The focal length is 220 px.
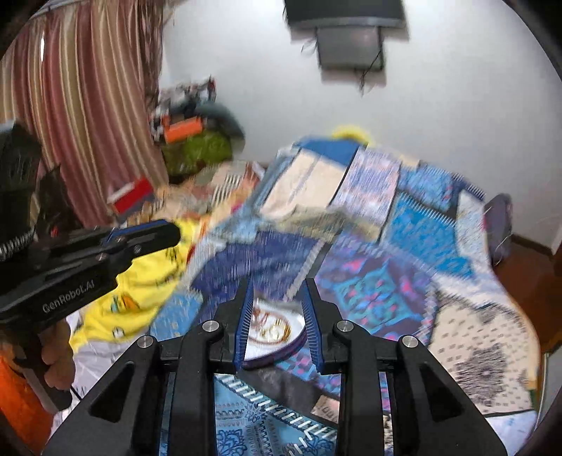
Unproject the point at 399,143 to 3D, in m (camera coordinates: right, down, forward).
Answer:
(0.803, -0.568, 1.141)

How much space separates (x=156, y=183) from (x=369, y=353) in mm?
1978

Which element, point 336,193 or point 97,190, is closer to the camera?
point 336,193

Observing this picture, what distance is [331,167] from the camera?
0.66m

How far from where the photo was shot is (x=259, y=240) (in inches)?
15.87

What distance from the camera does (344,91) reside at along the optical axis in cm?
111.0

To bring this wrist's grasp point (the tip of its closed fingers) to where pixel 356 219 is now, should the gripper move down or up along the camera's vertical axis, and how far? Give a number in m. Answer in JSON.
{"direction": "up", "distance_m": 0.065}

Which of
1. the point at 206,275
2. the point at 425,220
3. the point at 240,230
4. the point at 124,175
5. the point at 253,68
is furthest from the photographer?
the point at 124,175

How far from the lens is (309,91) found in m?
1.22

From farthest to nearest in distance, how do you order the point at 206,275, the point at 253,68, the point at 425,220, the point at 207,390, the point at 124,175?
the point at 124,175
the point at 253,68
the point at 425,220
the point at 206,275
the point at 207,390

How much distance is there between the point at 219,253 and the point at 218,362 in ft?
1.22

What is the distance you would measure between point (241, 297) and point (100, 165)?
1894 millimetres

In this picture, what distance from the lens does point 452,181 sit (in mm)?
530

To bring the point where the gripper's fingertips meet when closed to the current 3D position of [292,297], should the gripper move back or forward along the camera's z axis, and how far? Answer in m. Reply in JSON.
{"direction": "forward", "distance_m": 0.170}

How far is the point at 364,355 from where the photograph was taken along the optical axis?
61mm

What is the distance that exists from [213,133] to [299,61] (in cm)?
86.3

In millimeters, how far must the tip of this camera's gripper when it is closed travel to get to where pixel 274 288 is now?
191

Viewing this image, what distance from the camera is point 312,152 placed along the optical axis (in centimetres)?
69.5

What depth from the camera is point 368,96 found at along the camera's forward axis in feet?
3.46

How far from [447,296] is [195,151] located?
164.3 centimetres

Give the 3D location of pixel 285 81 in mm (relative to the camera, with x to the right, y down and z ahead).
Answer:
(82, -1045, 1247)

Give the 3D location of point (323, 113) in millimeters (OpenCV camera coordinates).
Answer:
(334, -800, 1276)

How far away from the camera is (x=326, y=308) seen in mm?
93

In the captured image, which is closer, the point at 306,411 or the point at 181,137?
the point at 306,411

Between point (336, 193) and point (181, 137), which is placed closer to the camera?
point (336, 193)

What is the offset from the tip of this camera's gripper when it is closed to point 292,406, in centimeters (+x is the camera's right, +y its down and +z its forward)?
(1.9, 15.7, 5.3)

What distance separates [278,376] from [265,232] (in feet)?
0.88
